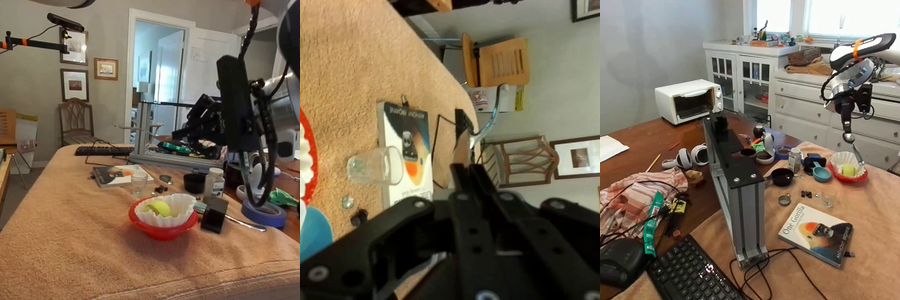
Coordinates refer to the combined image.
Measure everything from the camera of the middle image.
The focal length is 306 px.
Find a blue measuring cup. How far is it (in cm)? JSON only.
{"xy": [309, 235], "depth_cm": 31.9}
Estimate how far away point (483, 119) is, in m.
2.844
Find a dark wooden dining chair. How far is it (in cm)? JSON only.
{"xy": [552, 160], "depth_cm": 258.6}
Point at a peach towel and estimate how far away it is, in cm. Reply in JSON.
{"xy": [344, 79], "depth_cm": 41.5}
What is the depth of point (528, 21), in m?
2.522
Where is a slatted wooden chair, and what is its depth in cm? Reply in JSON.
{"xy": [507, 62], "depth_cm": 264.1}
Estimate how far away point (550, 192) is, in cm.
260.0
